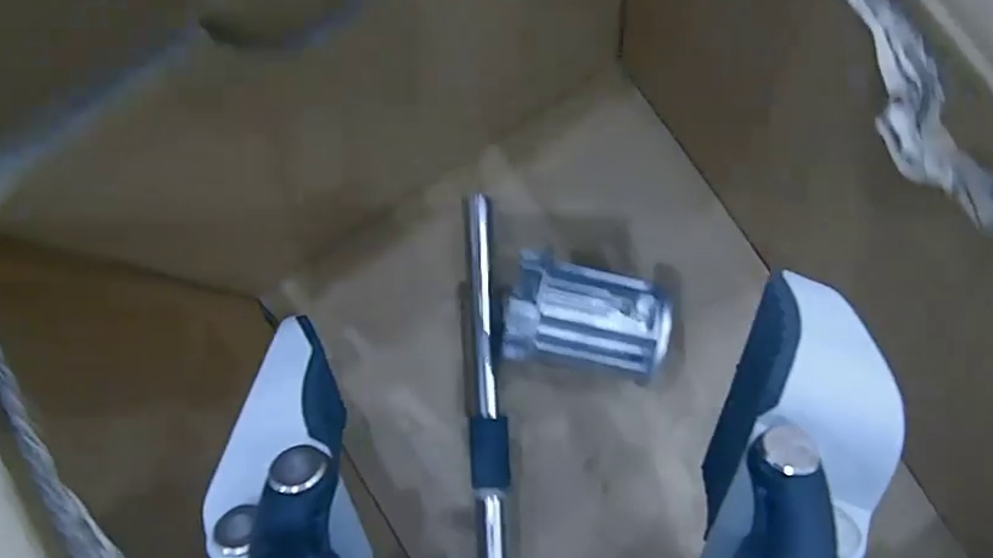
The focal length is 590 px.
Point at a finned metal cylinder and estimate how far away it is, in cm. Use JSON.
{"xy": [567, 314], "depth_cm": 24.5}
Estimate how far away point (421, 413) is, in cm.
28.6
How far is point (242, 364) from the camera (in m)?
0.253
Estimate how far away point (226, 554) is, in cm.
8.0
